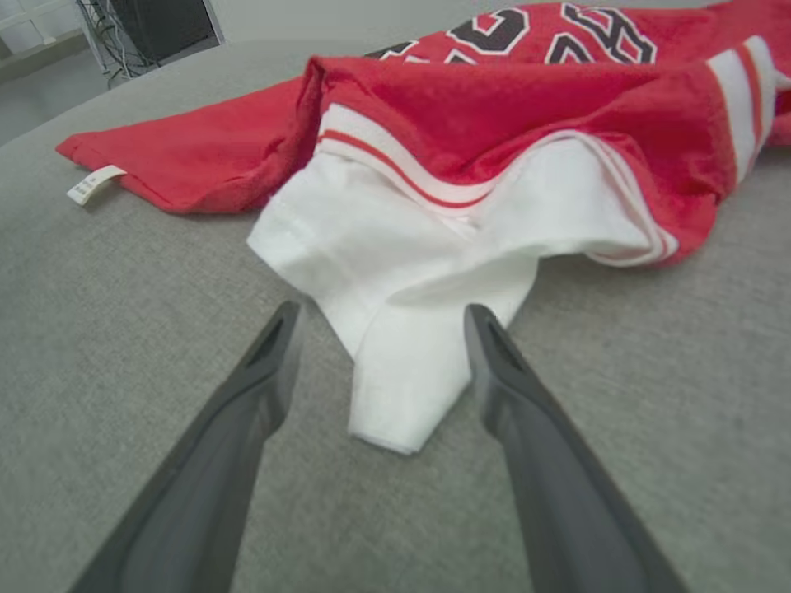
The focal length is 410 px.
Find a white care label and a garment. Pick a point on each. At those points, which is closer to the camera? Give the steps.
White care label: pixel (81, 192), depth: about 21.6 cm
Garment: pixel (418, 159), depth: about 15.4 cm
Comparison: 15.4 < 21.6
Closer to the camera: garment
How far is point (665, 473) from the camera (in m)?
0.09
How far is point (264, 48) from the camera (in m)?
0.44
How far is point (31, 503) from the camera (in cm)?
11.1
